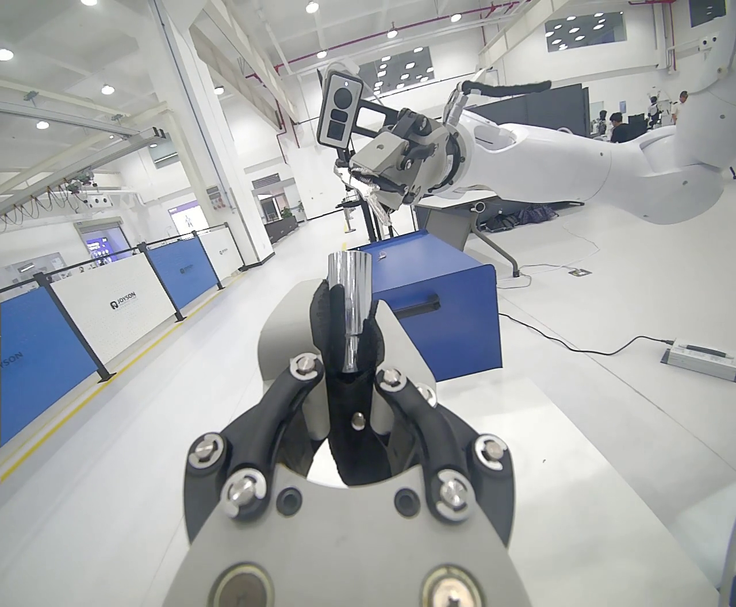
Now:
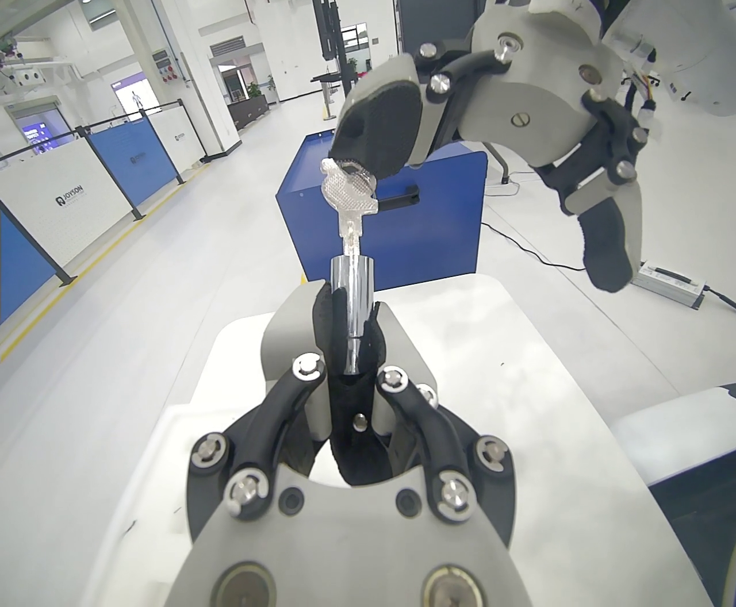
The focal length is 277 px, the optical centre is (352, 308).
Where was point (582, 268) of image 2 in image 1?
[613, 352]
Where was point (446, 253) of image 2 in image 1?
[471, 350]
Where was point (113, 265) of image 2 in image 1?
[151, 362]
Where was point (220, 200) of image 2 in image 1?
[254, 302]
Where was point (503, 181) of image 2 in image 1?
[515, 275]
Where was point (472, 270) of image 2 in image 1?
[499, 364]
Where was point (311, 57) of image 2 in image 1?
[333, 186]
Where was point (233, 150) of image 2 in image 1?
[267, 260]
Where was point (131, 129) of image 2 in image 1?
[183, 246]
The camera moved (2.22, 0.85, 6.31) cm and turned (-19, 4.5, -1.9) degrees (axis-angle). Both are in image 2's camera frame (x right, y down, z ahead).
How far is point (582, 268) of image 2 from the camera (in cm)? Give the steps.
Match in image 1: (613, 352)
Lens distortion: too large to triangulate
Depth ≈ 137.0 cm
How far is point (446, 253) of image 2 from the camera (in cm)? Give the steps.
Match in image 1: (471, 350)
Lens distortion: small
Without the rotation = (471, 350) rotated by (19, -4.5, 1.9) degrees = (446, 261)
Shift in y = 261 − 253 = 8 px, too small to triangulate
Depth ≈ 61.6 cm
